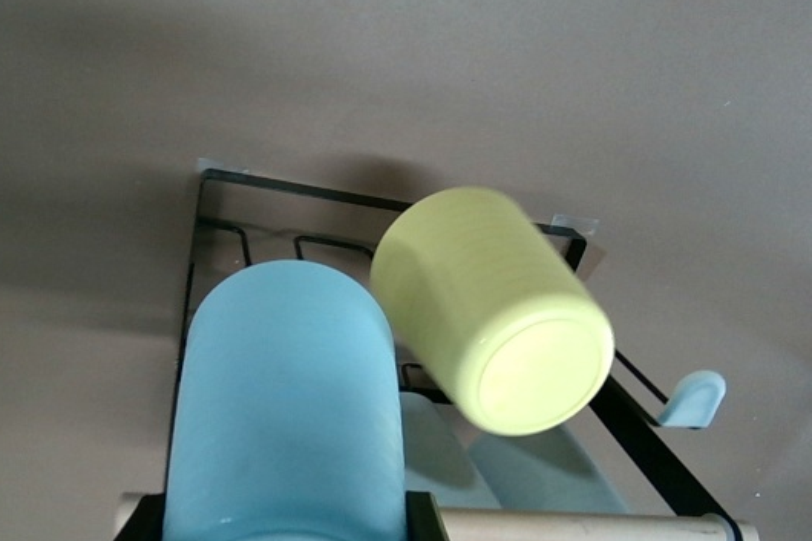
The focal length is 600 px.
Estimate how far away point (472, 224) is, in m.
0.22
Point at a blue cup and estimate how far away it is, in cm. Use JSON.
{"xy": [278, 454], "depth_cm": 12.7}
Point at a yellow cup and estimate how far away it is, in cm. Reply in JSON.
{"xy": [494, 310], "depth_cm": 19.3}
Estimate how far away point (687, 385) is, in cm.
21.6
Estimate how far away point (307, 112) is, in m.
0.31
